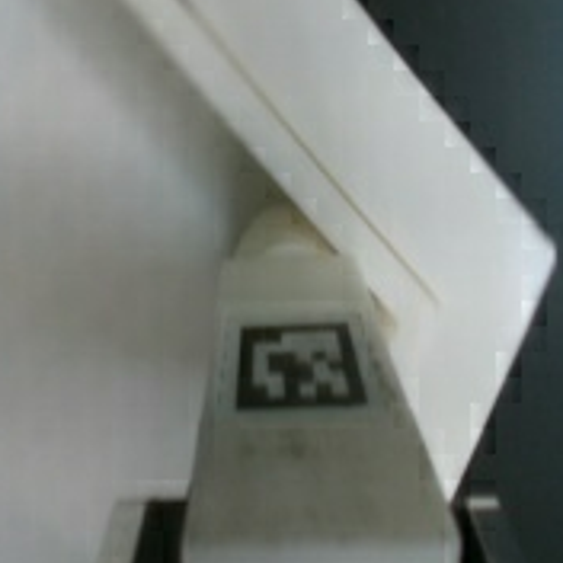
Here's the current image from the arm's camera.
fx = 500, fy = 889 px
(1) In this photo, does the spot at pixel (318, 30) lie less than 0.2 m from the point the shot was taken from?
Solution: yes
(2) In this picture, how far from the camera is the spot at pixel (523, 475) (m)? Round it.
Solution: Close to 0.16 m.
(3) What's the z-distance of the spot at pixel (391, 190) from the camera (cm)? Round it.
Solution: Roughly 12 cm from the viewpoint.
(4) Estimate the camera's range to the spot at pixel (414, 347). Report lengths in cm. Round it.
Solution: It's about 12 cm away.
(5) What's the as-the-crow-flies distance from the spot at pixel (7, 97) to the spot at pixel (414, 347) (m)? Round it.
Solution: Looks like 0.11 m.
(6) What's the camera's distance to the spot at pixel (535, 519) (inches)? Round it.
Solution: Roughly 6 in from the viewpoint.
